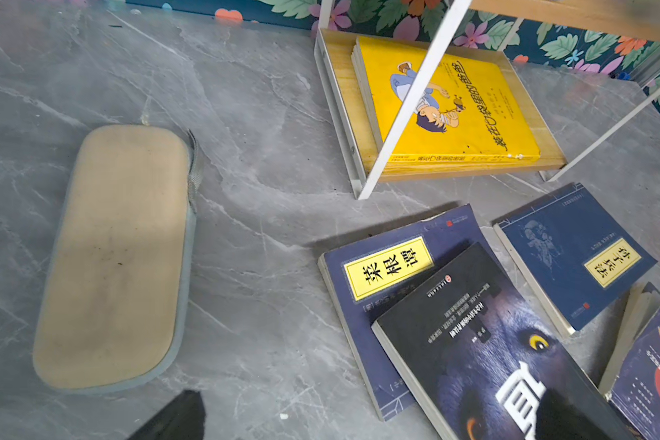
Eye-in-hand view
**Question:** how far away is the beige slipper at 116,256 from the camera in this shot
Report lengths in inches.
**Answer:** 8.5 inches.

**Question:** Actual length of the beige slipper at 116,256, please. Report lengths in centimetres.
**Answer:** 17.6 centimetres.

